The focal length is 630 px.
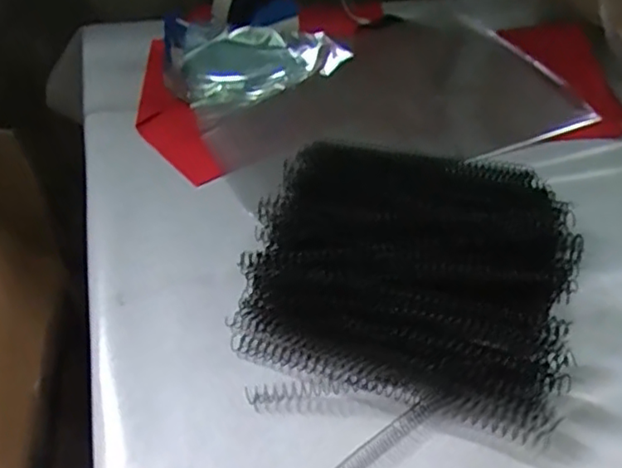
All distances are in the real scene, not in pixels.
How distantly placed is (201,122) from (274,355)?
0.287 metres

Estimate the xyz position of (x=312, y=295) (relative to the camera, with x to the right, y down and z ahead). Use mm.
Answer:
(1, 44, 447)

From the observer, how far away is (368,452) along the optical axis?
1.263ft

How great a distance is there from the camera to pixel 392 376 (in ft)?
1.367

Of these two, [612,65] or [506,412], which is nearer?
[506,412]

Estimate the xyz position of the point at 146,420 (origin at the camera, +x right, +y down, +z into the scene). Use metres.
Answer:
(-0.105, 0.119, 0.402)

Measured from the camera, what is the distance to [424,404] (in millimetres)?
406

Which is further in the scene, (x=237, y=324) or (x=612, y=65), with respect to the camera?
(x=612, y=65)

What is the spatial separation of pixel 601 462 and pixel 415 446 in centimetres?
11.6

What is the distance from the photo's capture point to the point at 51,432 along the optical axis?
53.5 centimetres

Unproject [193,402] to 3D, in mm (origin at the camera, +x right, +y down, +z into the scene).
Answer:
(-77, 110, 413)

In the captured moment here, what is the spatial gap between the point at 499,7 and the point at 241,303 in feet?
2.226

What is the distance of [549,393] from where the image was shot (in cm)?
40.7

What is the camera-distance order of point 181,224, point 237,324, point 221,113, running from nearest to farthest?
point 237,324, point 181,224, point 221,113

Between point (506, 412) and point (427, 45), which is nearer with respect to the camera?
point (506, 412)

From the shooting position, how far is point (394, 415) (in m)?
0.404

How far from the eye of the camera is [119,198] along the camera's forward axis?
0.557 m

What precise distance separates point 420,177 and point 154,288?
223 millimetres

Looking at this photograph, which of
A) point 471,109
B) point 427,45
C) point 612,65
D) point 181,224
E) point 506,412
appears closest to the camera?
point 506,412

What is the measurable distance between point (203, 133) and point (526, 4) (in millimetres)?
574

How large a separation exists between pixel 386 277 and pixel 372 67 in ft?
1.313

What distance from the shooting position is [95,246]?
0.517m

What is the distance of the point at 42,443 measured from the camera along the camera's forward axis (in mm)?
531
